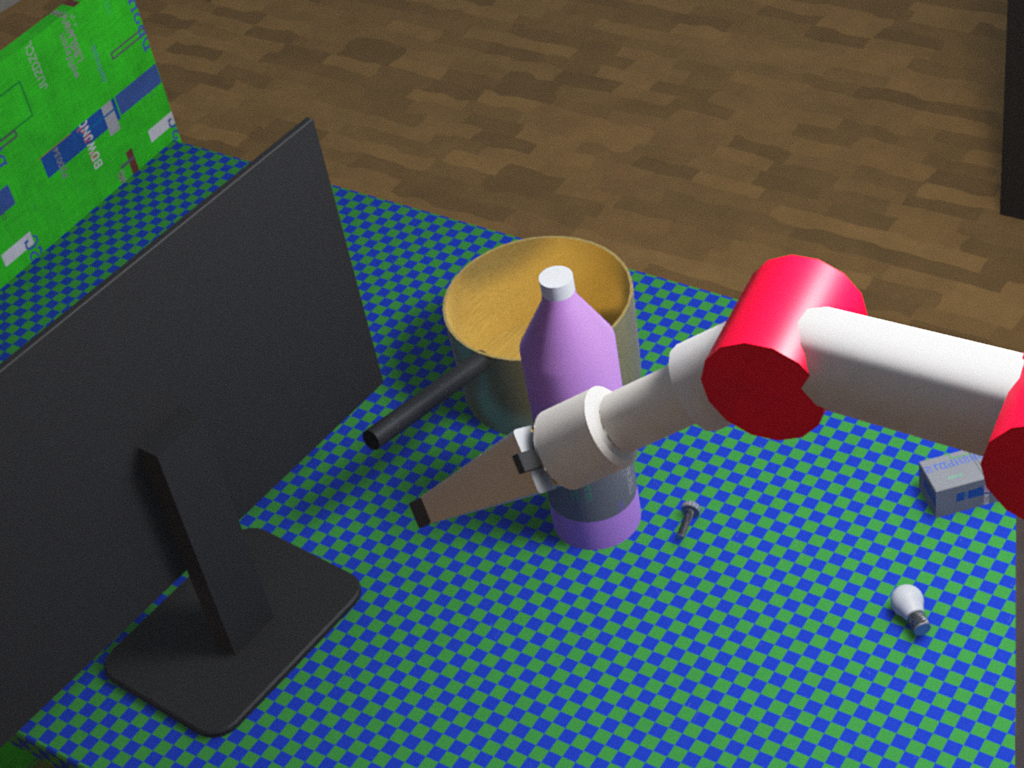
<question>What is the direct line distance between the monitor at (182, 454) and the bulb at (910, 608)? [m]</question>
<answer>0.66</answer>
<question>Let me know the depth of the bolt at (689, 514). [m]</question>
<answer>1.79</answer>
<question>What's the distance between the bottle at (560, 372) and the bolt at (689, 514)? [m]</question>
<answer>0.24</answer>
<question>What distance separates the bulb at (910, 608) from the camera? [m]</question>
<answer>1.65</answer>
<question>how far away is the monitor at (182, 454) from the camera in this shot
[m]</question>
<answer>1.60</answer>
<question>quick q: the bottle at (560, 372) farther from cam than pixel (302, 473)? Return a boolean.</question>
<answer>false</answer>
